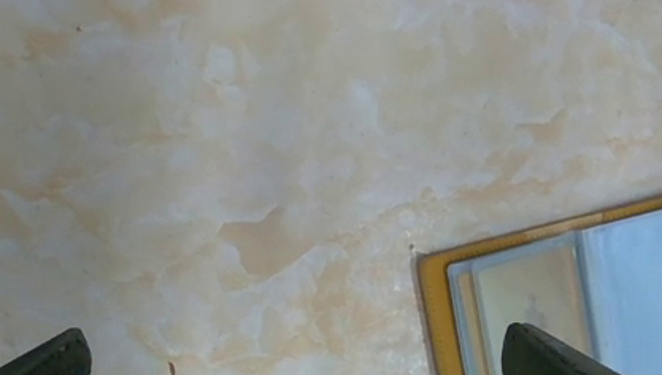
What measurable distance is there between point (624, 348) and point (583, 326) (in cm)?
2.7

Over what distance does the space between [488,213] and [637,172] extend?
8.6 centimetres

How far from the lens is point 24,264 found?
277 mm

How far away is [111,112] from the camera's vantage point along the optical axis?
28.8cm

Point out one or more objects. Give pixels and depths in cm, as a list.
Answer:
- pale blue card [646, 291]: 34.6 cm

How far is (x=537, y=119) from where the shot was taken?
342 millimetres

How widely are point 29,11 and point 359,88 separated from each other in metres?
0.14

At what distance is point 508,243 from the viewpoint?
33.6cm

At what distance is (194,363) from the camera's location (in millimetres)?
295

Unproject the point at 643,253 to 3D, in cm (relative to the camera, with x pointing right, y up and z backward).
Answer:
(15.5, -3.3, -34.5)

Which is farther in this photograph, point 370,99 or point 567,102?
point 567,102

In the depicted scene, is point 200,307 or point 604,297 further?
point 604,297

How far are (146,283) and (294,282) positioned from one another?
0.214 feet

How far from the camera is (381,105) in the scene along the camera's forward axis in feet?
1.05

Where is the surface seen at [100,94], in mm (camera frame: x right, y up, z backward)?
(-96, 38, -287)

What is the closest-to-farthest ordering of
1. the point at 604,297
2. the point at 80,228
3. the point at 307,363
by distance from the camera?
the point at 80,228, the point at 307,363, the point at 604,297

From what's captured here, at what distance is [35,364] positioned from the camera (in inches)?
4.54

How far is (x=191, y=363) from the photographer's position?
294mm
